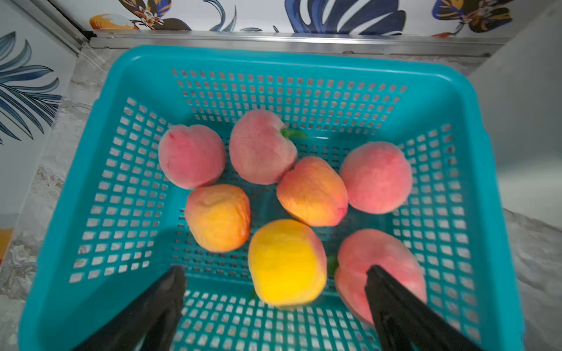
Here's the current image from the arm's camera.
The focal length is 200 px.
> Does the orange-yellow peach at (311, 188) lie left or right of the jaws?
I'm going with right.
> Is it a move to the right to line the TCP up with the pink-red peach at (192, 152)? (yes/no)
No
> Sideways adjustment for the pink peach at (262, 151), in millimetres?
Probably 14 millimetres to the left.
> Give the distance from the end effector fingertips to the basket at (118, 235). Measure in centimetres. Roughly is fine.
That's about 20 centimetres.
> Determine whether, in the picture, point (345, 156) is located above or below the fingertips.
Point (345, 156) appears above the fingertips in the picture.
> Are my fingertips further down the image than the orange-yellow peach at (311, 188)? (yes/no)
Yes.
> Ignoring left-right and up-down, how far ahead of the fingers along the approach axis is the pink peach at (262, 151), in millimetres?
The pink peach at (262, 151): 121 millimetres.
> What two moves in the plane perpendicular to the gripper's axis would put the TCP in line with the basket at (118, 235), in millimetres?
Shift 165 millimetres to the left and 66 millimetres down.
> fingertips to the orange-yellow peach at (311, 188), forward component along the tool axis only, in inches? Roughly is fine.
Something like 4 inches.
